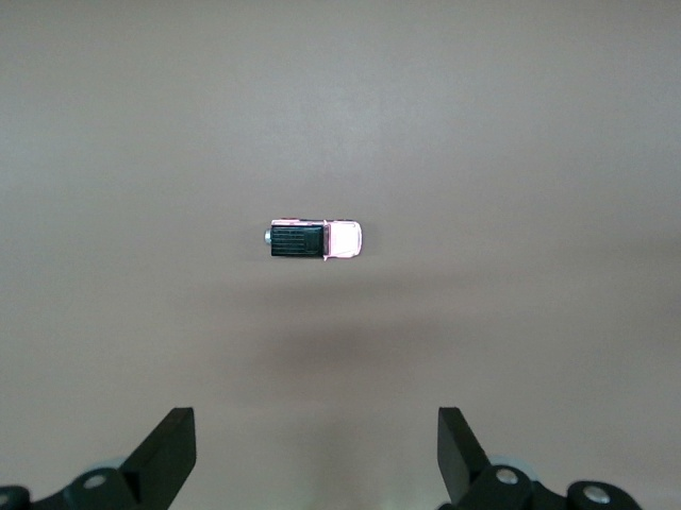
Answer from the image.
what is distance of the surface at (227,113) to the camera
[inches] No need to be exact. The depth is 22 inches.
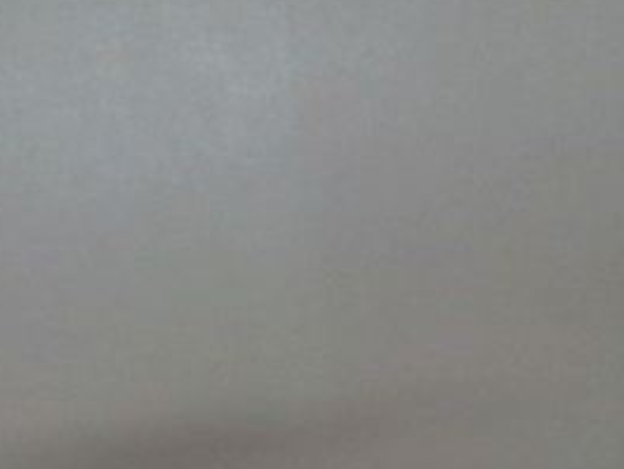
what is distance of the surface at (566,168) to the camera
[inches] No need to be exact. The depth is 25 inches.
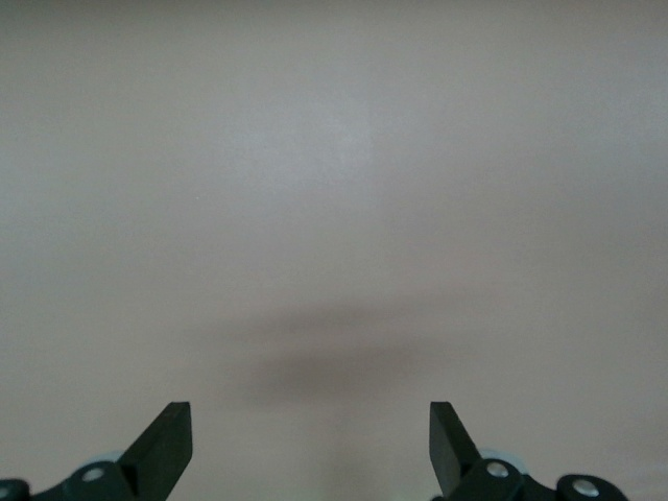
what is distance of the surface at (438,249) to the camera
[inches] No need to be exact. The depth is 25 inches.
